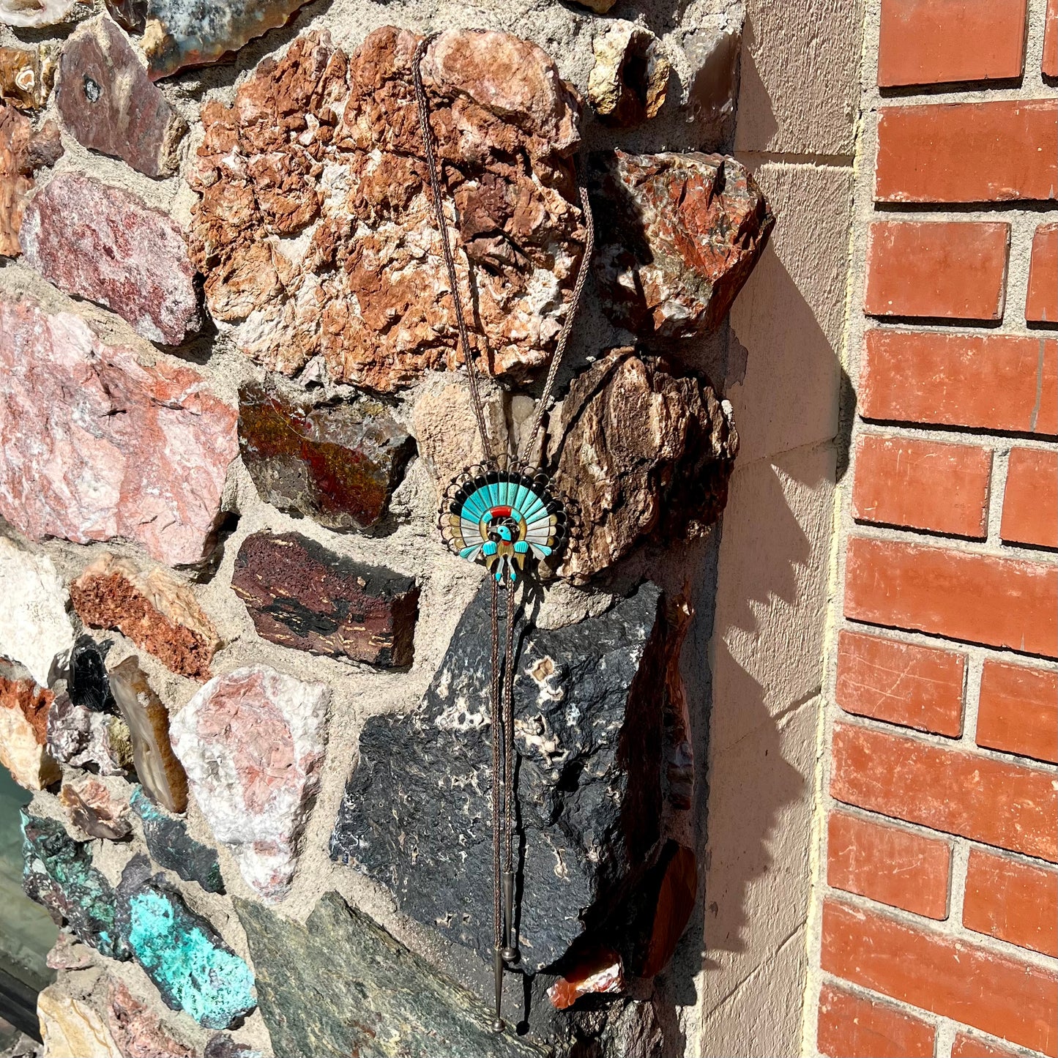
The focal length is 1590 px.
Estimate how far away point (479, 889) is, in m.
0.857
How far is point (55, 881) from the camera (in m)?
1.215
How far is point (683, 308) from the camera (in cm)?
81.7
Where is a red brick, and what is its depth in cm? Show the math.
Location: (922, 485)
Edge pixels: (856, 472), (987, 497)
Span in the image = √((987 - 856)² + (497 - 472)²) = 133 px
Physical span ≈ 8.3 cm
Depth = focal length · physical span / span in the image = 1590 · 8.3 / 133 = 99.2 cm
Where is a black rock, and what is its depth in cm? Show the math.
Location: (556, 782)
Edge pixels: (403, 909), (663, 620)
Span in the image = √((663 - 403)² + (909 - 620)²) = 389 px
Physical span ≈ 20.4 cm
Depth = focal length · physical span / span in the image = 1590 · 20.4 / 389 = 83.4 cm
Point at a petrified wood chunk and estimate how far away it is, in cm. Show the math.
Location: (383, 204)
Edge pixels: (192, 239), (573, 176)
Span in the image = √((573 - 192)² + (239 - 176)²) = 386 px
Physical span ≈ 19.6 cm
Depth = focal length · physical span / span in the image = 1590 · 19.6 / 386 = 80.7 cm
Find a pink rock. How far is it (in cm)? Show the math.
Location: (112, 255)
Edge pixels: (34, 196), (201, 321)
Span in the image = √((201 - 34)² + (321 - 196)²) = 209 px
Physical span ≈ 12.4 cm
Depth = focal length · physical span / span in the image = 1590 · 12.4 / 209 = 94.3 cm
